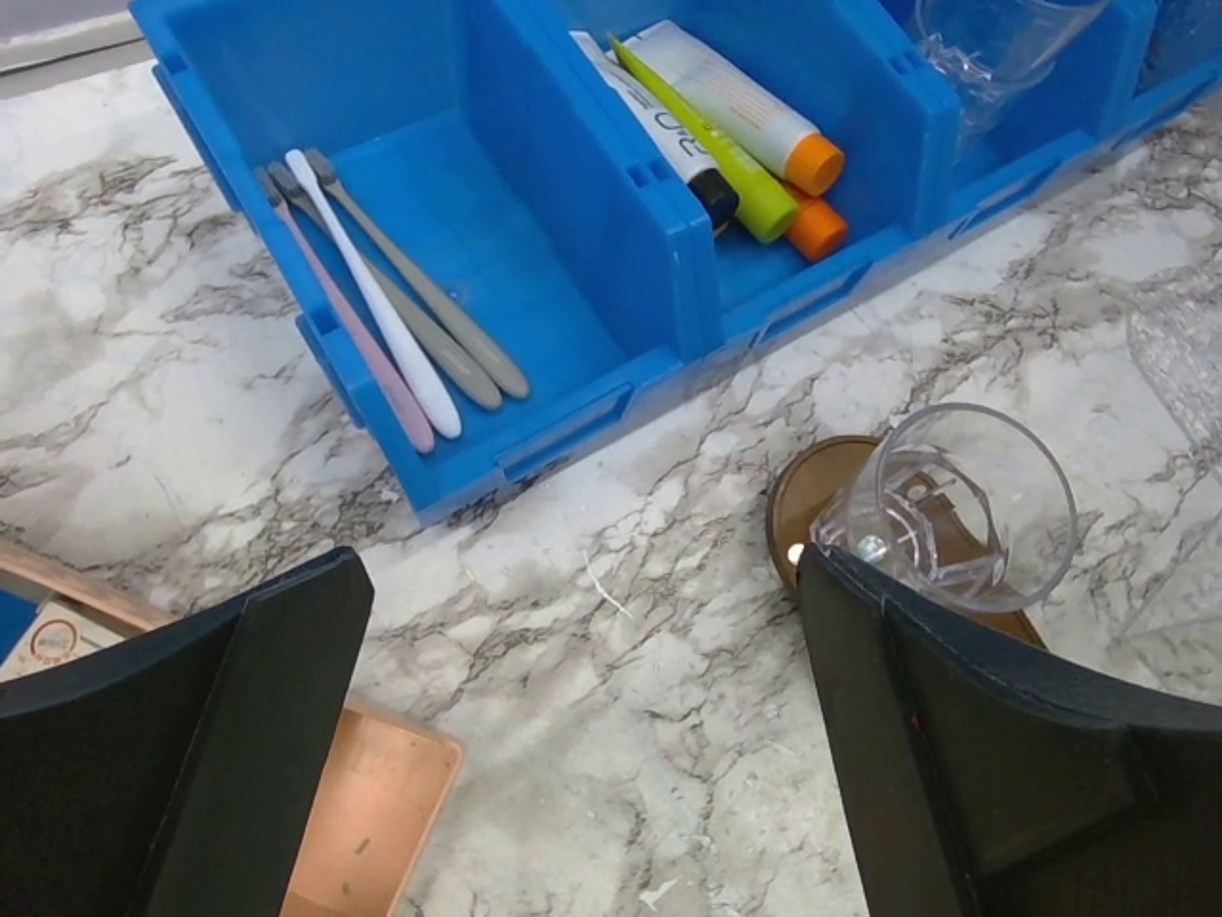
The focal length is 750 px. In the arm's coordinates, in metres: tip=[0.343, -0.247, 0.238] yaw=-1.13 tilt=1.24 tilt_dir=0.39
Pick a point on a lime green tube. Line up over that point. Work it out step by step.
Lime green tube: pixel (766, 211)
Where the gripper would land: (534, 671)
Gap right in the picture ≈ 0.115 m
Gap up in the picture ≈ 0.240 m
Picture right, in the arm's axes = (cos(yaw), sin(yaw)) = (cos(-1.13), sin(-1.13)) = (0.427, -0.904)
Picture up, in the arm's axes = (-sin(yaw), cos(yaw)) = (0.904, 0.427)
Move = gap right × picture right + gap up × picture up = 0.115 × (0.427, -0.904) + 0.240 × (0.904, 0.427) = (0.266, -0.001) m
Goal = tip + move = (0.343, -0.247) + (0.266, -0.001) = (0.609, -0.248) m
Length of the move = √(0.266² + (-0.001)²) = 0.266 m
Lined up before the move (within 0.02 m)? 0.266 ≥ 0.02, so no
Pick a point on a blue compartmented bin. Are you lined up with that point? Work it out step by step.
Blue compartmented bin: pixel (461, 113)
Where the gripper would land: (534, 671)
Gap right in the picture ≈ -0.055 m
Gap up in the picture ≈ 0.315 m
Picture right, in the arm's axes = (cos(yaw), sin(yaw)) = (cos(-1.13), sin(-1.13)) = (0.427, -0.904)
Picture up, in the arm's axes = (-sin(yaw), cos(yaw)) = (0.904, 0.427)
Move = gap right × picture right + gap up × picture up = -0.055 × (0.427, -0.904) + 0.315 × (0.904, 0.427) = (0.261, 0.184) m
Goal = tip + move = (0.343, -0.247) + (0.261, 0.184) = (0.604, -0.063) m
Length of the move = √(0.261² + 0.184²) = 0.319 m
Lined up (within 0.02 m)? 0.319 ≥ 0.02, so no
